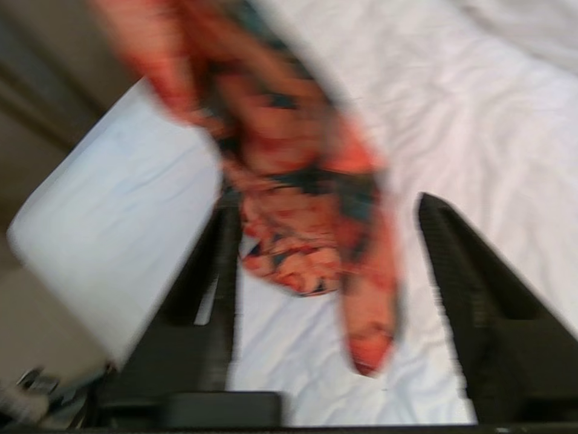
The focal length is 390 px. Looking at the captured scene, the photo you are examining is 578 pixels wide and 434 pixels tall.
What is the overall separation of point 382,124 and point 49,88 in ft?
4.070

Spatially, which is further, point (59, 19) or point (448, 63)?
point (59, 19)

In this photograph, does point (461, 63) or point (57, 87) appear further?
point (57, 87)

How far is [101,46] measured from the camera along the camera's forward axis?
1352 millimetres

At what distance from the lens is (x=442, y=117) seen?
0.828 m

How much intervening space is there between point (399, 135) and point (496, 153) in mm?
202

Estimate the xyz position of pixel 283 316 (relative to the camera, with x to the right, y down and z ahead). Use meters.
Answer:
(-0.010, 0.191, 0.754)

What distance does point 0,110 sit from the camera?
133.7 cm

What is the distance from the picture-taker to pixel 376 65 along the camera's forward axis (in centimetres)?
88.7

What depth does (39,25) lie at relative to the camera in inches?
47.85

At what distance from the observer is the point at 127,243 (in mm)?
840

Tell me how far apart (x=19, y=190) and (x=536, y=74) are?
5.708 feet

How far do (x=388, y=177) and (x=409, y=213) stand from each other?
9.2 centimetres

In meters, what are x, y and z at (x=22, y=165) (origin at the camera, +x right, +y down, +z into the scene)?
(-0.981, -0.189, 1.456)

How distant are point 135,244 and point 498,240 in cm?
73.7

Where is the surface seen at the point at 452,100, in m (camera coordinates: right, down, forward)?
(0.357, -0.255, 0.838)

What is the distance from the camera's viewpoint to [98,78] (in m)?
1.445

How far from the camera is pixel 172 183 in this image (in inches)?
34.00

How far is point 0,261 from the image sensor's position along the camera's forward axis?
1.547 meters

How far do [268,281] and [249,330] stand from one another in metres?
0.101
